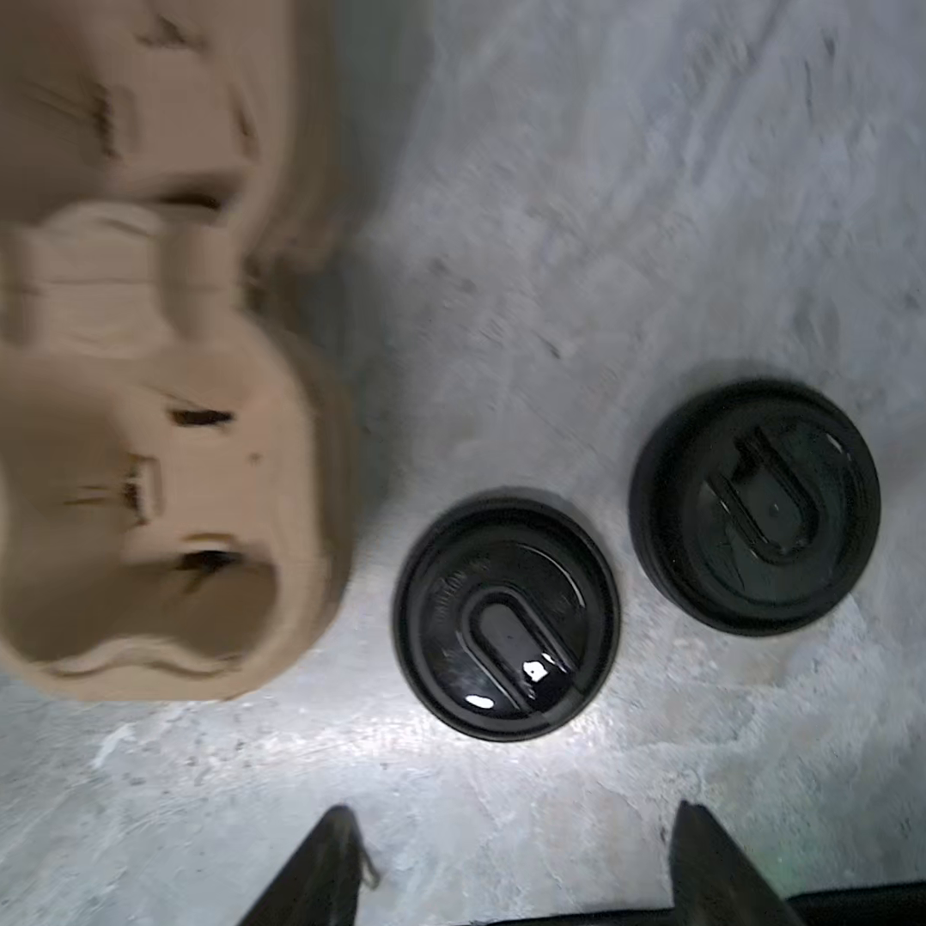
From the camera's view, relative to the brown pulp cup carrier seen at (114, 137), the black sip lid seen at (503, 606) is on the right.
In image terms, the vertical direction the brown pulp cup carrier seen at (114, 137) must move to reach the black sip lid seen at (503, 606) is down.
